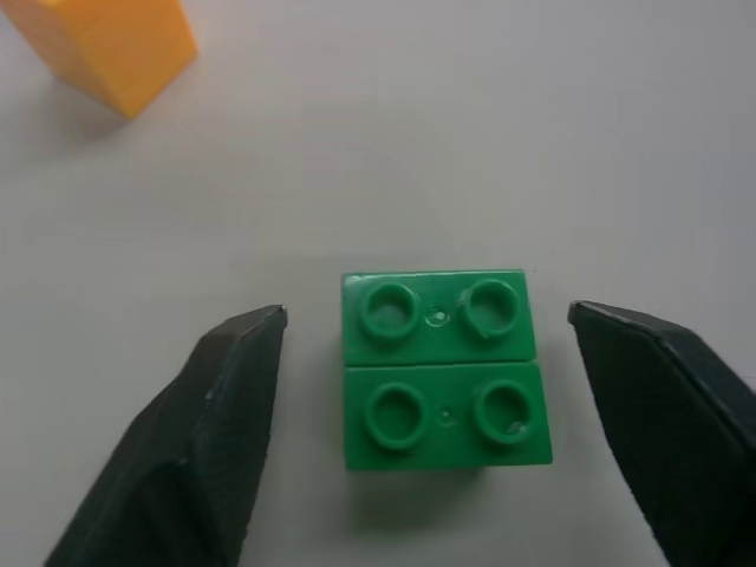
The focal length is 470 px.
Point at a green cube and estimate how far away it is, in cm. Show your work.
Position in the image: (444, 371)
Edges: (443, 272), (448, 469)
Span in the image = √((448 - 443)² + (469 - 272)²) = 197 px
Physical span ≈ 3.6 cm
Depth = focal length × physical span / span in the image = 470 × 3.6 / 197 = 8.6 cm
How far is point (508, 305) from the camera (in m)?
0.090
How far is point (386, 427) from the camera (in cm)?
8.3
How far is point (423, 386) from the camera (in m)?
0.085
